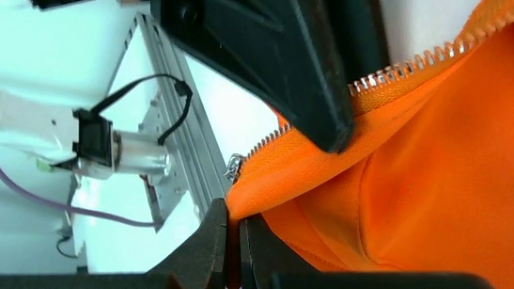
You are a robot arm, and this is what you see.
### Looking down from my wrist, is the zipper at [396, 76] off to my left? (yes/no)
no

